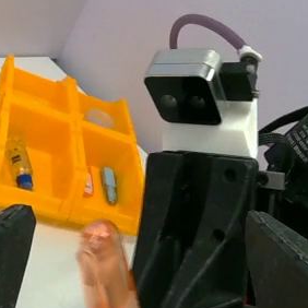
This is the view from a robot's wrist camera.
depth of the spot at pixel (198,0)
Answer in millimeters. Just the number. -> 839
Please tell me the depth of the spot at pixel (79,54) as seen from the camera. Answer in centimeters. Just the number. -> 102.0
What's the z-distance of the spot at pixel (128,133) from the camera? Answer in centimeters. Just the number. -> 78.8
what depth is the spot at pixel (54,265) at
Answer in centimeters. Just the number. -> 57.2
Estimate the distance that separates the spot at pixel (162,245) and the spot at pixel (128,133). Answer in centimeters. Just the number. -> 57.1
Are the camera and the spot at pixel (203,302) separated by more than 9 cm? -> yes
